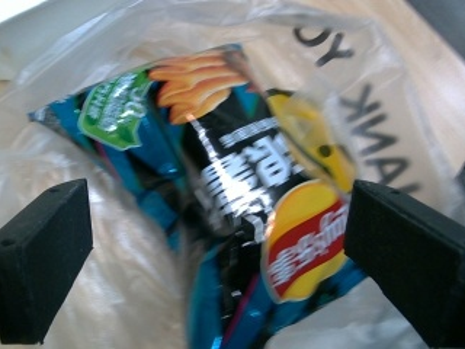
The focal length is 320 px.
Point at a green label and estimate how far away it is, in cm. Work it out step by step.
Pixel: (114, 111)
Edge pixels: (107, 142), (119, 77)
Size in the image = √((119 - 107)² + (142 - 77)²) = 66 px
Physical size ≈ 3.8 cm
Depth = focal length · physical size / size in the image = 320 · 3.8 / 66 = 18.4 cm
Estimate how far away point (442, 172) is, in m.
0.205
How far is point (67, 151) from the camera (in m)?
0.220
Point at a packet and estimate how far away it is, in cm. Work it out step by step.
Pixel: (218, 146)
Edge pixels: (141, 67), (312, 310)
Size in the image = √((312 - 141)² + (310 - 67)²) = 297 px
Physical size ≈ 14.7 cm
Depth = focal length · physical size / size in the image = 320 · 14.7 / 297 = 15.8 cm
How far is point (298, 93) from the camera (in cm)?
25.1
